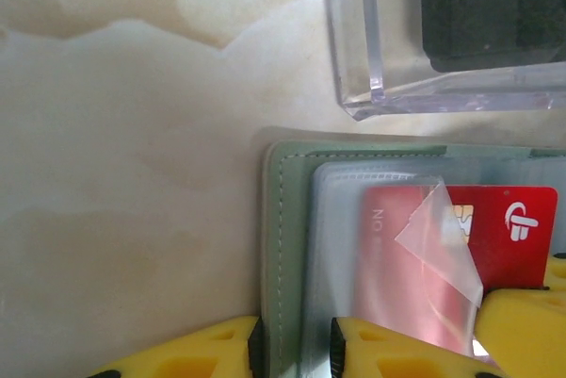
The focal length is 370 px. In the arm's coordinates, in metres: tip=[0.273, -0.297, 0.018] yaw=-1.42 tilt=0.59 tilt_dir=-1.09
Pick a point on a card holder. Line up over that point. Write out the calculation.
Card holder: pixel (283, 252)
Going straight down, the gripper lands at: (298, 333)
Error right in the picture ≈ -0.005 m
Error up in the picture ≈ 0.023 m
Picture right, in the arm's axes = (cos(yaw), sin(yaw)) = (cos(-1.42), sin(-1.42)) = (0.150, -0.989)
Picture up, in the arm's axes = (-sin(yaw), cos(yaw)) = (0.989, 0.150)
Move = error right × picture right + error up × picture up = -0.005 × (0.150, -0.989) + 0.023 × (0.989, 0.150) = (0.022, 0.008) m
Goal = tip + move = (0.273, -0.297) + (0.022, 0.008) = (0.295, -0.289) m
Distance to move = √(0.022² + 0.008²) = 0.023 m
Lined up already (within 0.02 m)? 0.023 ≥ 0.02, so no
